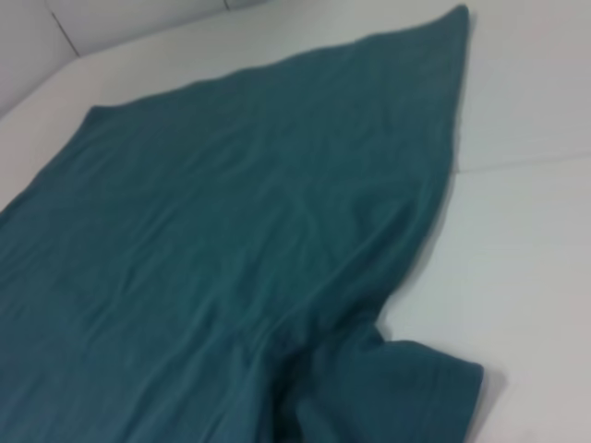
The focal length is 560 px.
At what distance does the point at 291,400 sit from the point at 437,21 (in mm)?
481

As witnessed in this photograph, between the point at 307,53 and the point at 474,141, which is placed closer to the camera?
the point at 474,141

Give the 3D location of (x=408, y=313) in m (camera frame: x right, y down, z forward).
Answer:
(0.059, 0.049, 0.309)

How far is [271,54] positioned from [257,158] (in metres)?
0.277

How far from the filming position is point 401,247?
34.7 cm

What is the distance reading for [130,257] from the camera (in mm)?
464

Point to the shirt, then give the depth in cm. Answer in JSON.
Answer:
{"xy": [231, 231], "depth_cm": 44.0}

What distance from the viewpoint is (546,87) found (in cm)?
43.8

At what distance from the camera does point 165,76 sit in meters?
0.855

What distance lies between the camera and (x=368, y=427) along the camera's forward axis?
259 mm

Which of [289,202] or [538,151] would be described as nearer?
[538,151]

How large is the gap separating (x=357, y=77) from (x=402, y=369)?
37.9 cm

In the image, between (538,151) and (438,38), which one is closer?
(538,151)

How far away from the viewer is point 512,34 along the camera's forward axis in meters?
0.530

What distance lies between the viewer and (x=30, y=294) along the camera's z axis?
0.477 meters

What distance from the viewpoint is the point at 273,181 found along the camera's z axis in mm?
478

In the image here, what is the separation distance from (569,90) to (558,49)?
2.92 inches

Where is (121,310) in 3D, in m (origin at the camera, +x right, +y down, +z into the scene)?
(-0.130, 0.063, 0.409)
